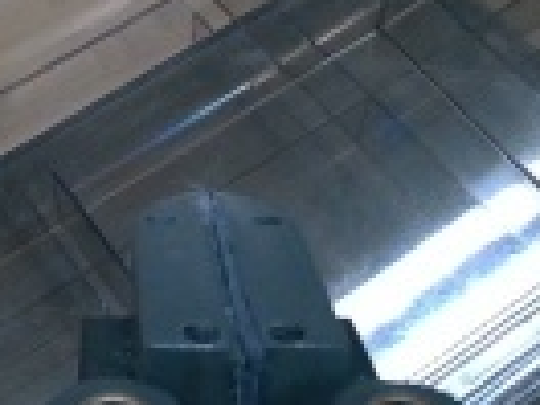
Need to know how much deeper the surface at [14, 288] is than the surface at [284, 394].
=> 132 mm
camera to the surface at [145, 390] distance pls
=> 73 mm
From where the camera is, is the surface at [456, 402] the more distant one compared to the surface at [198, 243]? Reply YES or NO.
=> NO
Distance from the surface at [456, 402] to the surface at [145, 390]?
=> 26 mm
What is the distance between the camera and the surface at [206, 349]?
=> 82 mm
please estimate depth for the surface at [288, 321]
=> 87 mm
